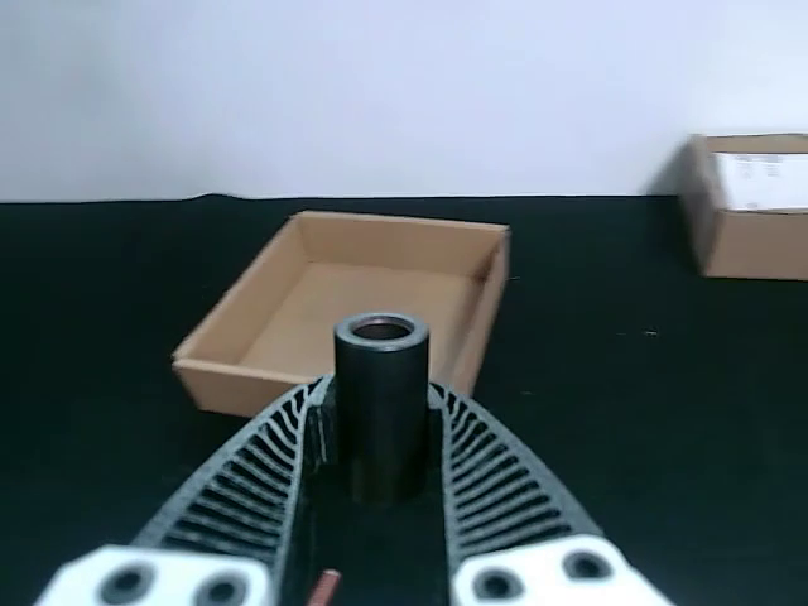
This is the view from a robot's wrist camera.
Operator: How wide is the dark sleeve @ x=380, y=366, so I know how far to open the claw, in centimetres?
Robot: 1.9cm
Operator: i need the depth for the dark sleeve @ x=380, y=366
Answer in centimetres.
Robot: 11.1cm
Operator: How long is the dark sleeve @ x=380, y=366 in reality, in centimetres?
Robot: 4.0cm
